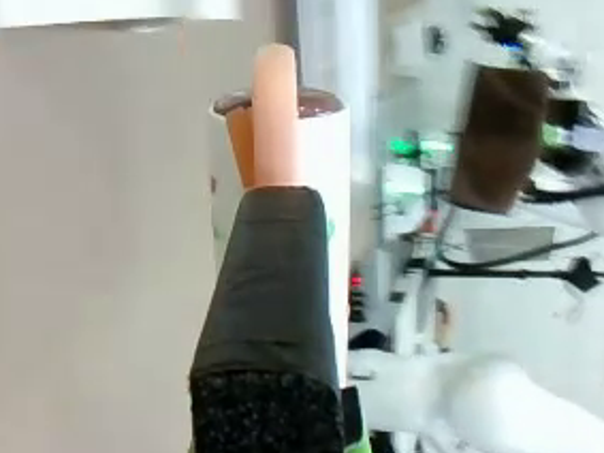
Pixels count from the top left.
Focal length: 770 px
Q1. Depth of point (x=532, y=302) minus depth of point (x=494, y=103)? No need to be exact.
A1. 3.08 metres.

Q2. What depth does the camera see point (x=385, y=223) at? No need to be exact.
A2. 2.23 metres.

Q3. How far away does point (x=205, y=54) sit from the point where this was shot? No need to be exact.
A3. 0.56 metres.

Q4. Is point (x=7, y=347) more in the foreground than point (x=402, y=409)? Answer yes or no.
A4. Yes.

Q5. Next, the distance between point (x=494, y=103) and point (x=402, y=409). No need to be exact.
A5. 0.44 metres.

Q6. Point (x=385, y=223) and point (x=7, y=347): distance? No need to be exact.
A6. 1.92 metres.

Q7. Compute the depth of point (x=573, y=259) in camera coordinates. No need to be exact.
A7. 2.53 metres.

